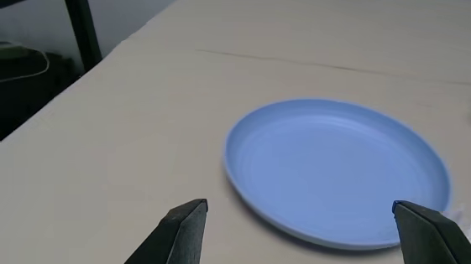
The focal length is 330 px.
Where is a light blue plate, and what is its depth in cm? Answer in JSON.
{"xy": [336, 171], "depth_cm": 29.3}
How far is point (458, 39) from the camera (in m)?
0.610
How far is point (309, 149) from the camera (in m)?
0.312
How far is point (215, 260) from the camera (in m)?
0.222
